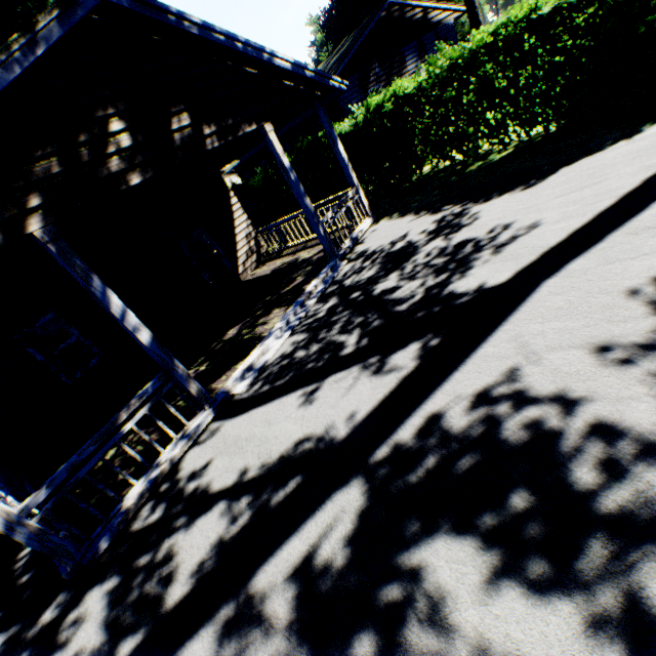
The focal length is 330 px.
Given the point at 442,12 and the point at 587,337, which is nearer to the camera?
the point at 587,337

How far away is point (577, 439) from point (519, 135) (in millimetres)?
9099

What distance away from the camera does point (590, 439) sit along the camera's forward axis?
2621mm

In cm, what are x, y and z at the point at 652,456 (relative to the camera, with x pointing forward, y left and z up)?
(234, -232, -92)

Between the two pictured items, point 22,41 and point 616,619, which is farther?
point 22,41

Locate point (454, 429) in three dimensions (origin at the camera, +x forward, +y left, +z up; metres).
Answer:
(3.27, -1.26, -1.02)

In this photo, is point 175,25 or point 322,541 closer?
point 322,541

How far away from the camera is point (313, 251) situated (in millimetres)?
10695

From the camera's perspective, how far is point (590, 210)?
16.7 feet

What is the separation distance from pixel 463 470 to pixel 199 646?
2.75 meters

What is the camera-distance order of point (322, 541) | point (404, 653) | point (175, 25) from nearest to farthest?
1. point (404, 653)
2. point (322, 541)
3. point (175, 25)

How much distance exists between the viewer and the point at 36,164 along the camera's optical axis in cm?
416

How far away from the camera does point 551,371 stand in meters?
3.26

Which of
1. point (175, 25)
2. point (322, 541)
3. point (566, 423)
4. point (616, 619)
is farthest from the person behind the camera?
point (175, 25)

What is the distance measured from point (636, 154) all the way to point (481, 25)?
16.9 metres

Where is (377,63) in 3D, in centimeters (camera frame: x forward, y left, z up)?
(1830, -277, 1478)

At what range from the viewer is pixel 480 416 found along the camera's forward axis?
3250 mm

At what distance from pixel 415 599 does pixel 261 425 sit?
9.90 ft

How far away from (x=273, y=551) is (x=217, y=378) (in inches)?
157

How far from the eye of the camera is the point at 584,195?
18.2 ft

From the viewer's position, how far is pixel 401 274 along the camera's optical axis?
6.56 meters

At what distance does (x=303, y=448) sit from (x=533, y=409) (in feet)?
8.36

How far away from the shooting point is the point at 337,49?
20828 millimetres
